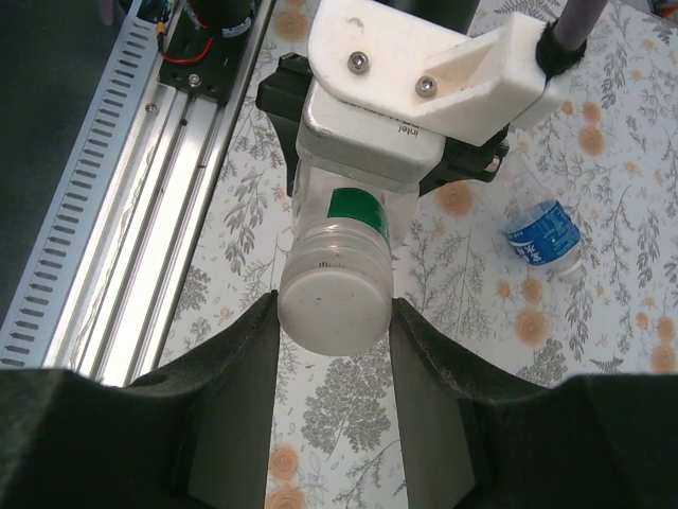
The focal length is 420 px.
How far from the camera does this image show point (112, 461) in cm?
4.6

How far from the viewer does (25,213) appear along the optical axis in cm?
37.5

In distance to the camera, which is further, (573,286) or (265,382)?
(573,286)

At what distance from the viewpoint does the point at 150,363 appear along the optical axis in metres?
0.381

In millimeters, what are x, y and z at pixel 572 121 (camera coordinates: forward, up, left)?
(538, 171, -301)

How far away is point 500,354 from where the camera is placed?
0.465 metres

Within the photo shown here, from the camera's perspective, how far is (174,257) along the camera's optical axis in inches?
15.75

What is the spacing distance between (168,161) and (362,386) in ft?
0.984

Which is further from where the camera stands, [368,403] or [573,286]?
[573,286]

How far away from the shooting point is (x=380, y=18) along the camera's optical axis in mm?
117

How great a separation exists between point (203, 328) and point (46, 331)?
13.4 centimetres

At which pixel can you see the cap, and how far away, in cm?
(335, 302), 13.5 cm

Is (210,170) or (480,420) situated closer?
(480,420)

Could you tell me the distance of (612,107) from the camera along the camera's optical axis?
1.832 ft

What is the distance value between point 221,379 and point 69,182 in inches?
15.66

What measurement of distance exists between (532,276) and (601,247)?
0.111 meters

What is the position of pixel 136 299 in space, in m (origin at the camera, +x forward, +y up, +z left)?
(0.386, -0.043, 0.191)

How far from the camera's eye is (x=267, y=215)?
0.427 metres
